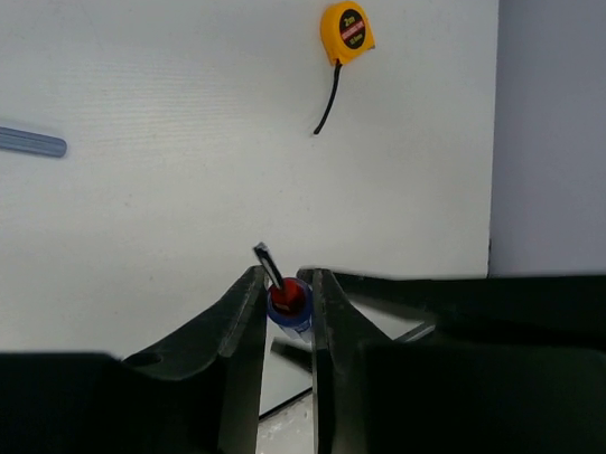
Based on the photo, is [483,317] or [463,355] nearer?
[463,355]

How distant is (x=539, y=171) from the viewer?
28.31 inches

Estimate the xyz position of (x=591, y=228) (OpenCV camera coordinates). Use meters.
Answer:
(0.454, 0.003, 0.680)

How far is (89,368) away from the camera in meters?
0.034

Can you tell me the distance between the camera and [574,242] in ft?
2.309

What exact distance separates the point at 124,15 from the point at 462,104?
48.0 centimetres

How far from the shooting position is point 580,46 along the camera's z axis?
636 mm

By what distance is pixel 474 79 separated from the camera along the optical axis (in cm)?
64.6

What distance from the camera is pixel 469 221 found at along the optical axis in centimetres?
70.7

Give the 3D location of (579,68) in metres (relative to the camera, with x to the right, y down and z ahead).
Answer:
(0.412, -0.236, 0.644)

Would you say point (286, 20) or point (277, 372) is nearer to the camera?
point (286, 20)

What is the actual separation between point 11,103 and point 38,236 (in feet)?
0.310

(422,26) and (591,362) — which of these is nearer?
(591,362)

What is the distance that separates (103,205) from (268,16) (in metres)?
0.229

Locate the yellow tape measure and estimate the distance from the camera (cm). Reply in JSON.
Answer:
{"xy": [347, 34], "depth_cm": 44.9}

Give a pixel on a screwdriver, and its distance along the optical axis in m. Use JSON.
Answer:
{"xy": [288, 302], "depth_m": 0.132}

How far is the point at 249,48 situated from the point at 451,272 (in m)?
0.474

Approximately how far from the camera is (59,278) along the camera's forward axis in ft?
1.091

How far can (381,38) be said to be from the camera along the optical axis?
0.509 meters
